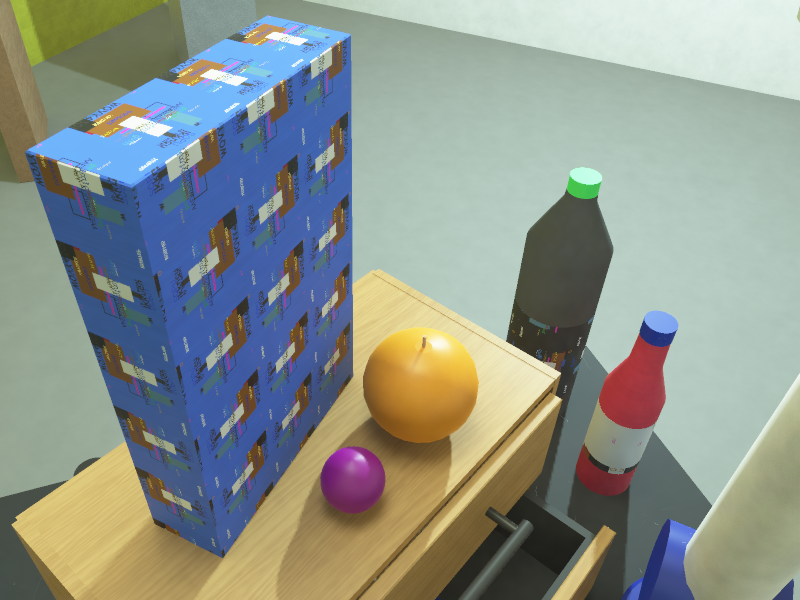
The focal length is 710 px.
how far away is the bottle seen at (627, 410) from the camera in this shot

Approximately 68.4 cm.

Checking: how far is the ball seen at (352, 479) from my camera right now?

Approximately 45.2 cm.

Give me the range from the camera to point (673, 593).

Approximately 55.1 cm.

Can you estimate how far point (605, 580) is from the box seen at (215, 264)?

Approximately 54.9 cm.

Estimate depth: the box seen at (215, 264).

Approximately 33.7 cm.

